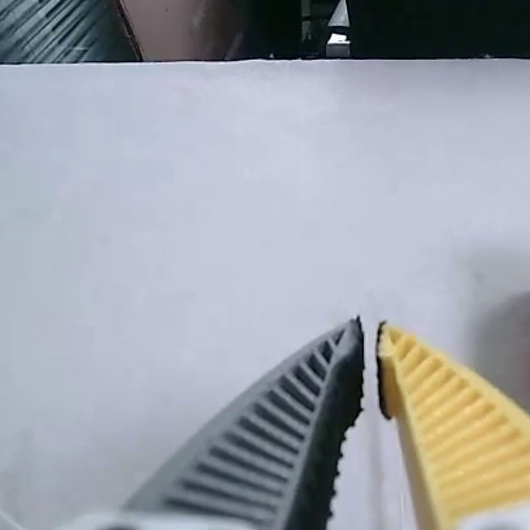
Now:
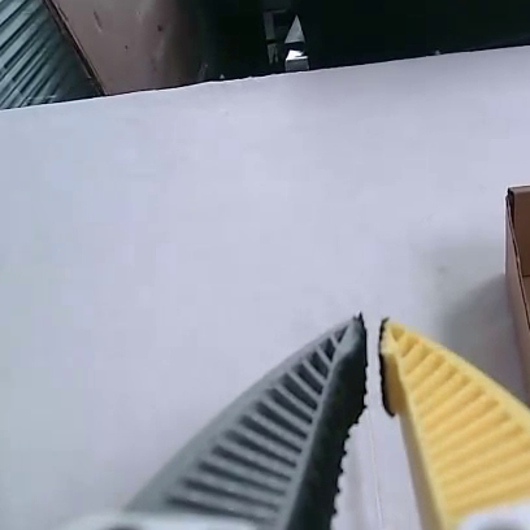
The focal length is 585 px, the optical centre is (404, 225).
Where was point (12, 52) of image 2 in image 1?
[55, 2]
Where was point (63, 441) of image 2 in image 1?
[97, 400]
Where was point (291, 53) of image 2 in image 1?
[334, 37]
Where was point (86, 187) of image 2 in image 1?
[131, 151]
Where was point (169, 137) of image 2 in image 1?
[216, 110]
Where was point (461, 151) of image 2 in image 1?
[504, 159]
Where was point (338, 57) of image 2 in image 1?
[381, 46]
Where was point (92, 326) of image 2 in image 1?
[131, 291]
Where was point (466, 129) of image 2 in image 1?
[510, 137]
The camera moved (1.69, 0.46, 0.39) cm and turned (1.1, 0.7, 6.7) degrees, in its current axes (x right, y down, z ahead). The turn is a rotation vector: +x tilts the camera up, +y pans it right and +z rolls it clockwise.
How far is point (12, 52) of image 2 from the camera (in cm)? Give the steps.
Same point in image 1: (55, 2)
Lens distortion: small
With the camera's turn undone = (55, 2) rotated by (-1.1, -0.7, -6.7) degrees = (24, 56)
Disparity in x = 24 − 12 = 12 px
Pixels from centre = 24 − 404 = -380 px
Depth = (focal length × move right − pixels from centre × move ahead) ÷ disparity = (585 × 1.69 − (-380) × 0.39) ÷ 12 = (988.65 − (-148.2)) ÷ 12 = 1136.85 ÷ 12 = 94.7 cm
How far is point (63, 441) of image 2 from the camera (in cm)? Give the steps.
Same point in image 1: (97, 400)
Lens distortion: small
With the camera's turn undone = (97, 400) rotated by (-1.1, -0.7, -6.7) degrees = (109, 449)
Disparity in x = 109 − 63 = 46 px
Pixels from centre = 109 − 404 = -295 px
Depth = (focal length × move right − pixels from centre × move ahead) ÷ disparity = (585 × 1.69 − (-295) × 0.39) ÷ 46 = (988.65 − (-115.05)) ÷ 46 = 1103.7 ÷ 46 = 24.0 cm
